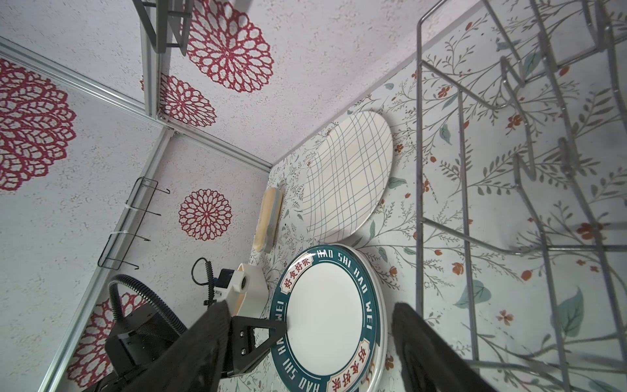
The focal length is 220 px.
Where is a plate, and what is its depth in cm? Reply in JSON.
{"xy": [351, 164], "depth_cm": 43.9}
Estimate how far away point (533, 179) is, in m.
0.207
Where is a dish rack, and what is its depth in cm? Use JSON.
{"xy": [508, 75], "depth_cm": 26.1}
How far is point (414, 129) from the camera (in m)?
0.341
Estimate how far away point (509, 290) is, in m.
0.199
